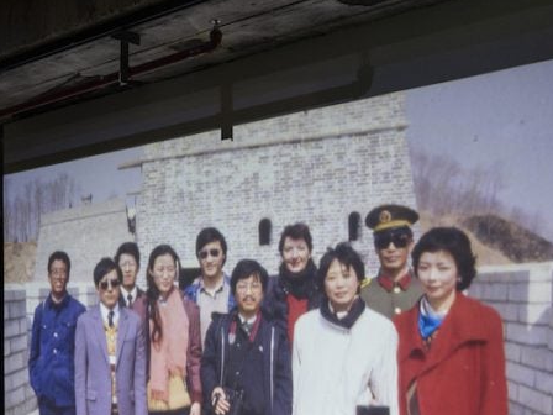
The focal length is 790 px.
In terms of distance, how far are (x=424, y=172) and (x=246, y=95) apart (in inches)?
43.2

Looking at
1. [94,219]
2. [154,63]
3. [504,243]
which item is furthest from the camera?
[94,219]

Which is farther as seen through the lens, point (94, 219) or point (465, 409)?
point (94, 219)

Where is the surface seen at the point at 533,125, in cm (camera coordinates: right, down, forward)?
(99, -31, 341)

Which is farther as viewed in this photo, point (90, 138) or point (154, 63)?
point (90, 138)

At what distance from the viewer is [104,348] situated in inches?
192

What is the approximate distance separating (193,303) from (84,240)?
1.03m

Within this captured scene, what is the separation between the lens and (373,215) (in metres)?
3.77

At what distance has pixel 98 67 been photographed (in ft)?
14.5

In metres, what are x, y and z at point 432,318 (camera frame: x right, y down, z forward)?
(0.66, 0.48, 3.55)

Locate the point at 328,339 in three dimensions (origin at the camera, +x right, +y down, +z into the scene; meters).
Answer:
(0.25, 0.63, 3.86)

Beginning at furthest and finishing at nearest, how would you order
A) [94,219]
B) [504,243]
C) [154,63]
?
[94,219] → [154,63] → [504,243]

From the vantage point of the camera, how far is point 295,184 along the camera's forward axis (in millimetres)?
4038

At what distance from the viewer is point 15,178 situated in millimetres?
5486

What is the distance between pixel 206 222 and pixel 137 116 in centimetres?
87

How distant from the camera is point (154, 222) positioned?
4657mm

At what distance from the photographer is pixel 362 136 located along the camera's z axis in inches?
152

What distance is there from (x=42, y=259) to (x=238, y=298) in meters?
1.76

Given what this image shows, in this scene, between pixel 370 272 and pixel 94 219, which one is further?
pixel 94 219

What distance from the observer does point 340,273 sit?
3850mm

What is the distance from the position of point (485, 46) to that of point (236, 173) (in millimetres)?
1363

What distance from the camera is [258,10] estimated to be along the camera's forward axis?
12.0 feet

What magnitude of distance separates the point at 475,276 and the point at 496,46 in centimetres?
94
